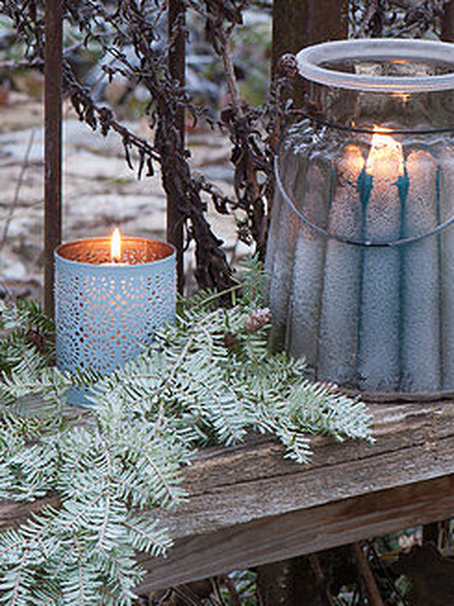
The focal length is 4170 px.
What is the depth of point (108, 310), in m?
5.332
